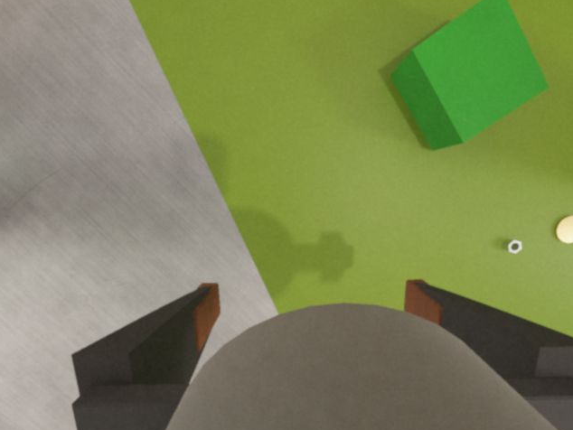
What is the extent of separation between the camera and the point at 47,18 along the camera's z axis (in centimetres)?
18.5

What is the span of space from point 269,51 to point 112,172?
0.520ft

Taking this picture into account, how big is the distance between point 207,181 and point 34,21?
0.171 meters

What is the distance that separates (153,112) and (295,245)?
0.155 metres

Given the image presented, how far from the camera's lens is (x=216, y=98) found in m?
0.186

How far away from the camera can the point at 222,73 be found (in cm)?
18.3

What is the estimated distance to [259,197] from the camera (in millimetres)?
193

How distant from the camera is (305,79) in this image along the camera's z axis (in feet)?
0.592

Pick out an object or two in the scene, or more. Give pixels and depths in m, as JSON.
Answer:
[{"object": "block", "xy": [469, 73], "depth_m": 0.143}, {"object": "nut", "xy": [515, 247], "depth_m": 0.185}, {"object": "coin", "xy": [569, 229], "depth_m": 0.182}]

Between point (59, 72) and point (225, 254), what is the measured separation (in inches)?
7.47

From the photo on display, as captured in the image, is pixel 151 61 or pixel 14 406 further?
pixel 14 406

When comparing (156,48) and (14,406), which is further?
(14,406)

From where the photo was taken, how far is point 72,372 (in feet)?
0.734

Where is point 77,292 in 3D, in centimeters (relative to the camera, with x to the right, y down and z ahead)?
(-18.9, 7.1, 21.3)

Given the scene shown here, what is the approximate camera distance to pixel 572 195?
180 mm

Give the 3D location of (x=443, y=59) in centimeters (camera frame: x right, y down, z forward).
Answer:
(9.5, -9.4, 14.2)

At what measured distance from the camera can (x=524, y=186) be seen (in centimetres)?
18.1
